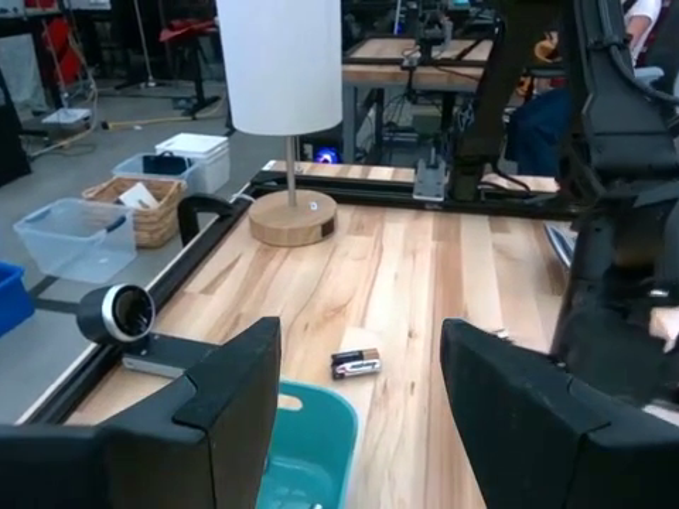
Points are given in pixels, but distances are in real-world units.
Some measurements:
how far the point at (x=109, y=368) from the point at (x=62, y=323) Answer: About 1.737 meters apart.
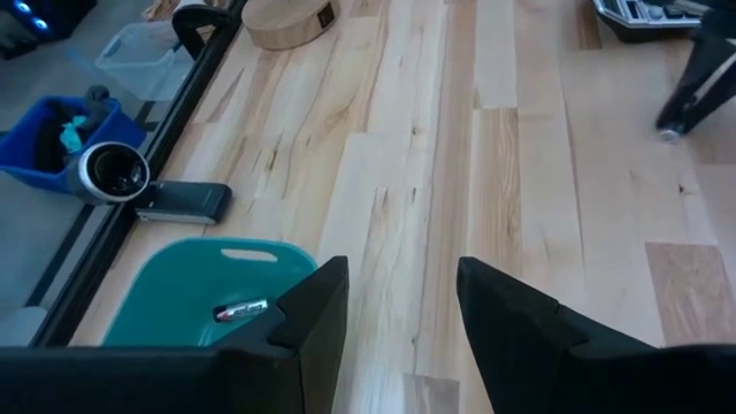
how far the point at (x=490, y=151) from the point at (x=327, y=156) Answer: About 0.166 meters apart.
